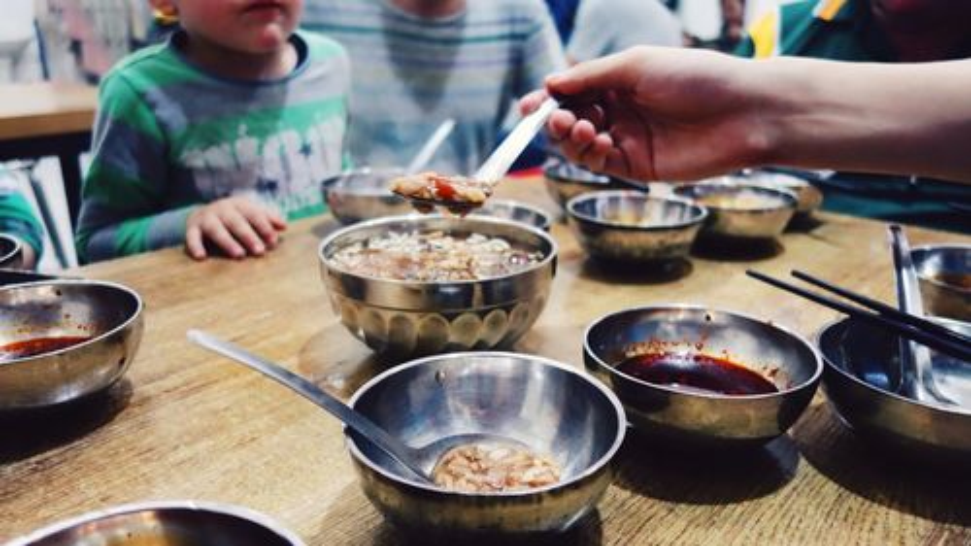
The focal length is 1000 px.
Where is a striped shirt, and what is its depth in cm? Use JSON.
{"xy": [208, 144], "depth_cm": 91.5}
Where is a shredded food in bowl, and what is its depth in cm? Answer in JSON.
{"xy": [434, 257], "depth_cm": 60.1}
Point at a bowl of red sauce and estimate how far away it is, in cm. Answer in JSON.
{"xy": [703, 374], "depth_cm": 53.1}
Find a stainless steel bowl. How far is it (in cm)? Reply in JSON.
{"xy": [496, 410], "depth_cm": 49.6}
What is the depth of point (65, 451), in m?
0.481
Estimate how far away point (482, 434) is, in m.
0.494
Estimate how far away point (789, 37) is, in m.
1.149
